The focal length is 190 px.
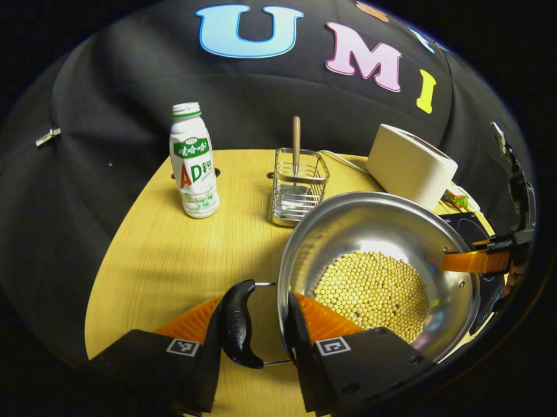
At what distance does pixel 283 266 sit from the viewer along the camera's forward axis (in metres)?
0.133

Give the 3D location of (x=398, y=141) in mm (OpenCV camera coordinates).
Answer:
(285, -176, 343)

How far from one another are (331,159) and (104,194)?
2.497ft

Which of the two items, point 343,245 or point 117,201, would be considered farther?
point 117,201

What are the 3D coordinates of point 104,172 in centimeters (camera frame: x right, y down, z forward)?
(-56.1, -14.3, 39.8)

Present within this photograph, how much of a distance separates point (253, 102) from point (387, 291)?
603mm

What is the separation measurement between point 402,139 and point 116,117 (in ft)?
2.526

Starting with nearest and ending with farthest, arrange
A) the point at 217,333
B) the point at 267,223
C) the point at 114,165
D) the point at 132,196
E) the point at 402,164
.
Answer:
the point at 217,333 < the point at 267,223 < the point at 402,164 < the point at 114,165 < the point at 132,196

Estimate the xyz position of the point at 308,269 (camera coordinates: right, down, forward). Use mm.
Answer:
(34, 75, 190)

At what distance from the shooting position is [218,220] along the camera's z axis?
0.925ft

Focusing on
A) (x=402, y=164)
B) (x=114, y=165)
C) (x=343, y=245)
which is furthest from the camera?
(x=114, y=165)

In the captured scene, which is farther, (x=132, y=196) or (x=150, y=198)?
(x=132, y=196)

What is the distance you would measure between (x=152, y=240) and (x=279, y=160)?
25.0 centimetres

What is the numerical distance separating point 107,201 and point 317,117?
2.596ft

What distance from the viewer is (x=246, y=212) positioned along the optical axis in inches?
12.07

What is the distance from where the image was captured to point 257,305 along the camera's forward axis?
17.6cm

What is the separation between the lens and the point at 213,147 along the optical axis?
540 millimetres

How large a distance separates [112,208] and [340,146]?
34.48 inches

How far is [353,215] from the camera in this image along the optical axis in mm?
219

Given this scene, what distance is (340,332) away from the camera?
78 mm

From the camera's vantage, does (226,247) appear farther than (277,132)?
No

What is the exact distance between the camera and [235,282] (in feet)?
0.658

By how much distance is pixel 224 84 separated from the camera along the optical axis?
409 millimetres
